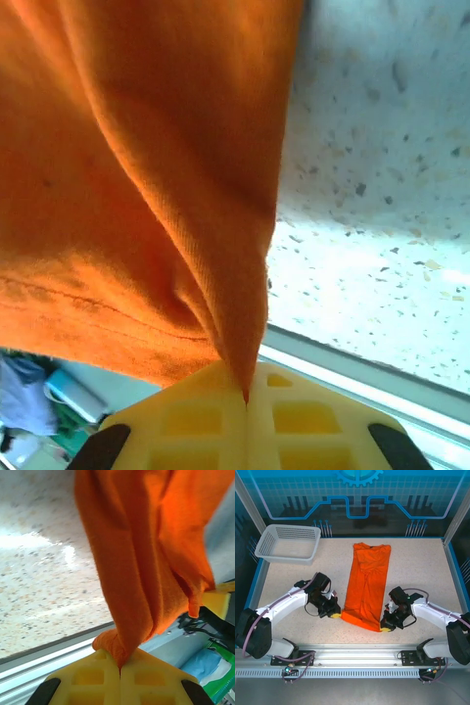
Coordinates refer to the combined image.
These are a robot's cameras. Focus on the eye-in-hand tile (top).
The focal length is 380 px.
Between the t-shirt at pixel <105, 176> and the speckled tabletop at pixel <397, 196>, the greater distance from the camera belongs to the t-shirt.
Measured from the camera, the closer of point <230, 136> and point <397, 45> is point <397, 45>.
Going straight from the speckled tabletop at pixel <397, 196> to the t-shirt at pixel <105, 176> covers 8.9cm.
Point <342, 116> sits 8.8cm from the camera.
